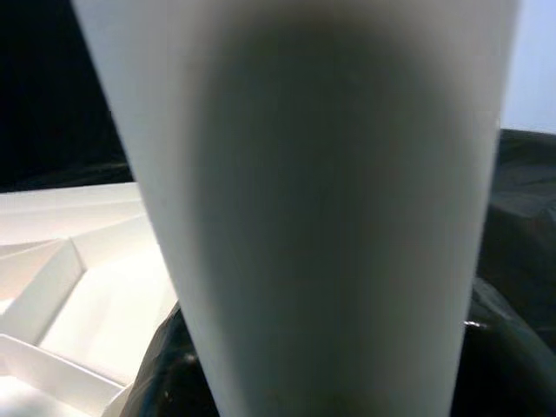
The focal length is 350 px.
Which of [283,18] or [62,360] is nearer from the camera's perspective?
[283,18]

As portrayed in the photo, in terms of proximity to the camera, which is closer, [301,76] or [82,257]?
[301,76]

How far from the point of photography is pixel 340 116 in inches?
1.70

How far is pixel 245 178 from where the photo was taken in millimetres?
46

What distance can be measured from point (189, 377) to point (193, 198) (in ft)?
0.11

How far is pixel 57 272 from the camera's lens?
266 mm

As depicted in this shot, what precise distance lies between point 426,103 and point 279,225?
0.082 ft

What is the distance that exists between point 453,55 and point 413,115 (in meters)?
0.01

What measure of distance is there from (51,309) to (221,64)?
0.27 metres

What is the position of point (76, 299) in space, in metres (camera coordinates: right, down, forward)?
(-0.148, 0.068, 0.255)

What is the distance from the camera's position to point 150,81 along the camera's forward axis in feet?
0.15

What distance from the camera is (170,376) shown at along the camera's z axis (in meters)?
0.06

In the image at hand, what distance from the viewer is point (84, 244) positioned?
0.954 feet

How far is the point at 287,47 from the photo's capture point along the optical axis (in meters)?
0.04

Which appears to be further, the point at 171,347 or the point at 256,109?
the point at 171,347

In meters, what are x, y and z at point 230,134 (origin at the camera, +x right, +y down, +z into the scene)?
(-0.006, -0.009, 0.044)

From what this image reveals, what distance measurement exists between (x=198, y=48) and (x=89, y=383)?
0.20 metres

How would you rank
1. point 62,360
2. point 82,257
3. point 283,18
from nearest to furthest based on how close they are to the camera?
point 283,18 < point 62,360 < point 82,257

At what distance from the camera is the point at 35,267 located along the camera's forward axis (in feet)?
0.89

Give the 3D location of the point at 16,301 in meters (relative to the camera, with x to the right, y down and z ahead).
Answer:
(-0.177, 0.064, 0.234)

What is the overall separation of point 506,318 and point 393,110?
0.05 meters

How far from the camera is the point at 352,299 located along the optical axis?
0.05m

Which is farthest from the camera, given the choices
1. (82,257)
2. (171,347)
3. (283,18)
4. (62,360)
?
(82,257)
